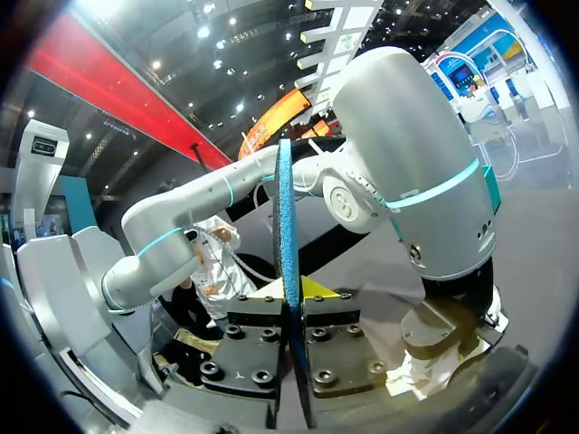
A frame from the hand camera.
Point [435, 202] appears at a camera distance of 0.10 m.
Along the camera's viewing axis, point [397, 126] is 0.10 m out.
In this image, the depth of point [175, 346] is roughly 1.24 m.
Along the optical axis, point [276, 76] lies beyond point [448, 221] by 5.27 m.
